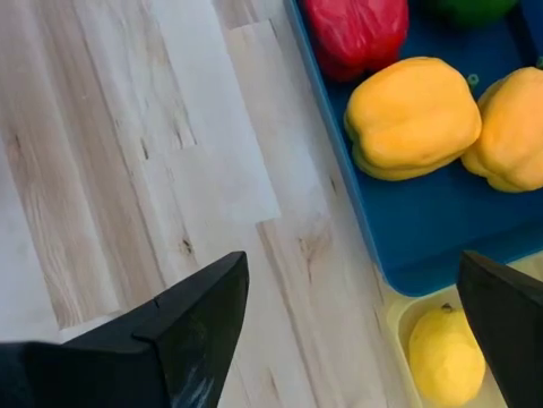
Which side of the lemon is the inner side, facing the red pepper located at <358, 27>, in the image, left or right?

left

Should a hand pushing the lemon toward the gripper rest on its left side, camera's view?

no

Which way must the camera pan, left or right, for the red pepper located at <358, 27> to arrive at the middle of the frame?

right

